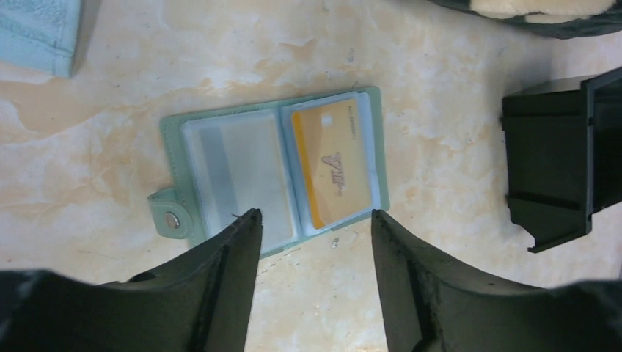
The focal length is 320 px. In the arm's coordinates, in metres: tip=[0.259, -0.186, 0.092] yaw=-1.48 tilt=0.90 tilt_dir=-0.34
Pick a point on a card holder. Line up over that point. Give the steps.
Card holder: pixel (284, 157)
Going straight down, the gripper lands at: (267, 197)
Offset right in the image ≈ 0.012 m
Offset up in the image ≈ 0.027 m
Image right, in the arm's axes = (cos(yaw), sin(yaw)) = (cos(-1.48), sin(-1.48)) = (0.091, -0.996)
Image up, in the arm's axes = (-sin(yaw), cos(yaw)) = (0.996, 0.091)
Move = offset right · image right + offset up · image up = 0.012 · (0.091, -0.996) + 0.027 · (0.996, 0.091) = (0.028, -0.009) m
New position = tip + move = (0.259, -0.186) + (0.028, -0.009) = (0.287, -0.195) m
Distance to move = √(0.028² + (-0.009)²) = 0.029 m
Lined up to begin with (within 0.02 m)? 0.029 ≥ 0.02, so no
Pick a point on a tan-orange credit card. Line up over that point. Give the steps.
Tan-orange credit card: pixel (327, 124)
Going straight down, the gripper lands at: (267, 197)
Offset right in the image ≈ 0.043 m
Offset up in the image ≈ 0.050 m
Image right, in the arm's axes = (cos(yaw), sin(yaw)) = (cos(-1.48), sin(-1.48)) = (0.091, -0.996)
Image up, in the arm's axes = (-sin(yaw), cos(yaw)) = (0.996, 0.091)
Move = offset right · image right + offset up · image up = 0.043 · (0.091, -0.996) + 0.050 · (0.996, 0.091) = (0.054, -0.038) m
New position = tip + move = (0.259, -0.186) + (0.054, -0.038) = (0.313, -0.224) m
Distance to move = √(0.054² + (-0.038)²) = 0.066 m
Lined up to begin with (within 0.02 m)? 0.066 ≥ 0.02, so no
